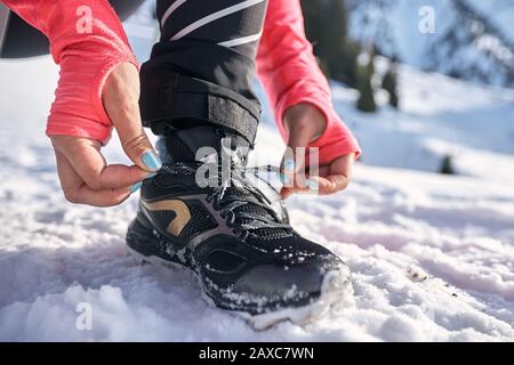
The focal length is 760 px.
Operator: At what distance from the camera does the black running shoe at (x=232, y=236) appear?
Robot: Around 73.4 cm.
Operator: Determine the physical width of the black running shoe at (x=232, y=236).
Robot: Around 10.5 cm.
